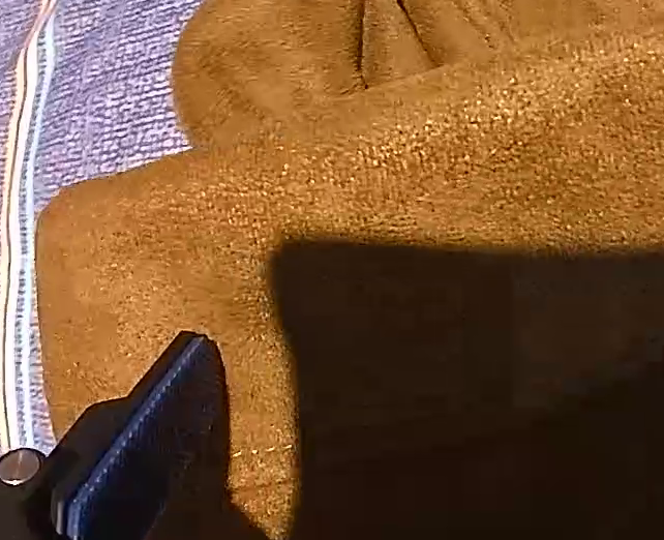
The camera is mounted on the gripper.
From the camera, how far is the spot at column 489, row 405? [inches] 4.4 in
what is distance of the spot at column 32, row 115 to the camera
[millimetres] 250 mm
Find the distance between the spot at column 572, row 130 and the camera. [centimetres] 10.3 cm
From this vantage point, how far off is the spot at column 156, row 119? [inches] 8.6 in
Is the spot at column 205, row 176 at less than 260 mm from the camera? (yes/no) Yes
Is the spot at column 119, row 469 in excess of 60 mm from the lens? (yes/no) Yes
